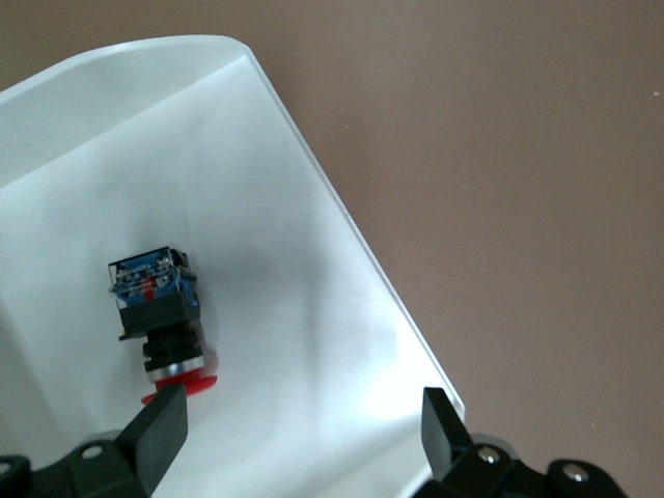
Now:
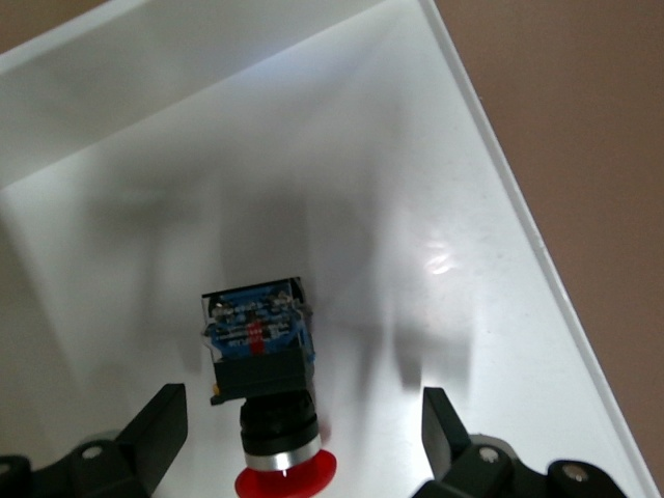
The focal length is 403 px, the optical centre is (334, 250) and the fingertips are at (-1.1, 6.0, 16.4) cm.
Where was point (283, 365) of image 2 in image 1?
[167, 304]
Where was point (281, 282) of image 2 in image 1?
[163, 249]
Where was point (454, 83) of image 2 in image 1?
[281, 114]
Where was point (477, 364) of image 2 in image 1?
[317, 300]
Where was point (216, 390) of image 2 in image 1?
[123, 330]
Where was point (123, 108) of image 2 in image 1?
[49, 145]
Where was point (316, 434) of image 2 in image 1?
[199, 354]
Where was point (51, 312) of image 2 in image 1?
out of view
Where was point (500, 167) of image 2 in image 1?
[316, 165]
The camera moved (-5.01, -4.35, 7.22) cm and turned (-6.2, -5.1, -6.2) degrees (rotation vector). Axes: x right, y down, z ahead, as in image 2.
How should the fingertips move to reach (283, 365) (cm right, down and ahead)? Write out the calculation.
Match in image 1: (167, 304)
Lens distortion: small
Corrected for the turn = (167, 304) rotated by (6.2, 5.1, 6.2) degrees = (206, 243)
Disparity in y = 243 - 365 = -122 px
Pixels from centre = 243 - 250 = -7 px
Depth = (focal length * move down - pixels from centre * move ahead) / disparity = (403 * (-4.35) - (-7) * 7.22) / (-122) = (-1753.05 - (-50.54)) / (-122) = -1702.51 / (-122) = 14.0 cm
Right of the camera = (x - centre x) * depth / focal length = (283 - 334) * 14.0 / 403 = -1.8 cm
Down from the camera = (y - centre y) * depth / focal length = (365 - 250) * 14.0 / 403 = 4.0 cm
Offset = (right, down, depth) - fingertips = (-1.8, 4.0, 14.0) - (-1.1, 6.0, 16.4) = (-0.7, -2.0, -2.4) cm
Between the fingers? no
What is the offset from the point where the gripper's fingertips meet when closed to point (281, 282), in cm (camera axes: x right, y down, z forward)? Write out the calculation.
Match in image 1: (163, 249)
Lens distortion: small
Corrected for the turn = (163, 249) rotated by (6.2, 5.1, 6.2) degrees = (206, 190)
Disparity in y = 190 - 282 = -92 px
Pixels from centre = 190 - 250 = -60 px
Depth = (focal length * move down - pixels from centre * move ahead) / disparity = (403 * (-4.35) - (-60) * 7.22) / (-92) = (-1753.05 - (-433.2)) / (-92) = -1319.85 / (-92) = 14.3 cm
Right of the camera = (x - centre x) * depth / focal length = (281 - 334) * 14.3 / 403 = -1.9 cm
Down from the camera = (y - centre y) * depth / focal length = (282 - 250) * 14.3 / 403 = 1.1 cm
Offset = (right, down, depth) - fingertips = (-1.9, 1.1, 14.3) - (-1.1, 6.0, 16.4) = (-0.8, -4.9, -2.1) cm
Between the fingers? no
